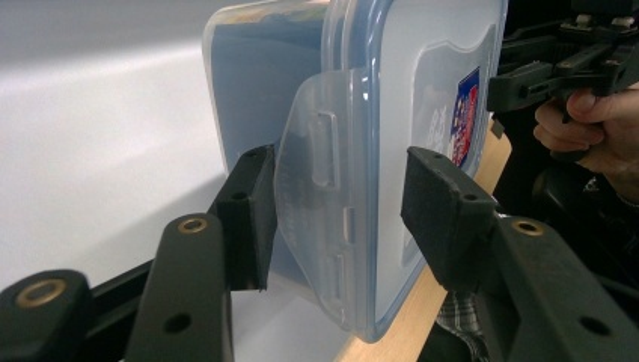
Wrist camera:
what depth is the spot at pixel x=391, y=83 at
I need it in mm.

106mm.

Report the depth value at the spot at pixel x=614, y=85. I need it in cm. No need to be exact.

19cm.

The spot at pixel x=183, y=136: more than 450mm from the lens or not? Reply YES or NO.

NO.

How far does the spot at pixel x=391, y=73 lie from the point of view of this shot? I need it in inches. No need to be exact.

4in.

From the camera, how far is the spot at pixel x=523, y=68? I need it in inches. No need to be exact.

8in.

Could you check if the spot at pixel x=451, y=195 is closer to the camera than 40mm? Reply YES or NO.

NO.

